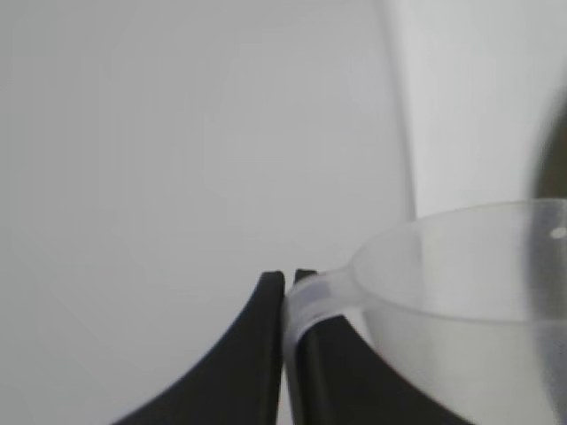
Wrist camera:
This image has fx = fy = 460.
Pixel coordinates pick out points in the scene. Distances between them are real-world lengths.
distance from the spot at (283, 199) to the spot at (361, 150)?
11.7 cm.

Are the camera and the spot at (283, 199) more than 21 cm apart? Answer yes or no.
Yes.

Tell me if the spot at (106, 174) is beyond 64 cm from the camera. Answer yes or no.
No.

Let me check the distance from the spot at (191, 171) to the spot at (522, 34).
33.8 cm.

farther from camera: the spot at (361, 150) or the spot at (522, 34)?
The spot at (361, 150).

